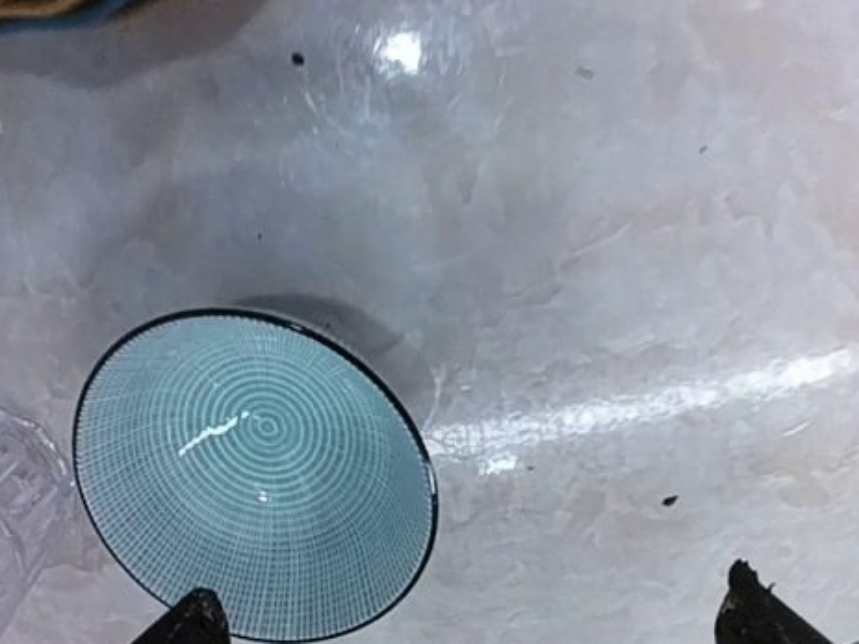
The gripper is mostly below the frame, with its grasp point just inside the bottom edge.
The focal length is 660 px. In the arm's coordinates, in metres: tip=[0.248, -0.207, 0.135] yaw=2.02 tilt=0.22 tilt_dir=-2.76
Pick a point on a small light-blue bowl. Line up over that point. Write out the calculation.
Small light-blue bowl: at (253, 468)
Spot straight below the gripper: (461, 352)
Gap right in the image ≈ -0.074 m
Gap up in the image ≈ -0.034 m
Image right, in the arm's axes = (cos(yaw), sin(yaw)) = (cos(2.02), sin(2.02)) = (-0.434, 0.901)
Image up, in the arm's axes = (-sin(yaw), cos(yaw)) = (-0.901, -0.434)
Move = gap right × image right + gap up × image up = -0.074 × (-0.434, 0.901) + (-0.034) × (-0.901, -0.434) = (0.063, -0.052) m
Goal = tip + move = (0.248, -0.207) + (0.063, -0.052) = (0.311, -0.259) m
Length of the move = √(0.063² + (-0.052)²) = 0.082 m
Lined up before moving (within 0.02 m)? 0.082 ≥ 0.02, so no
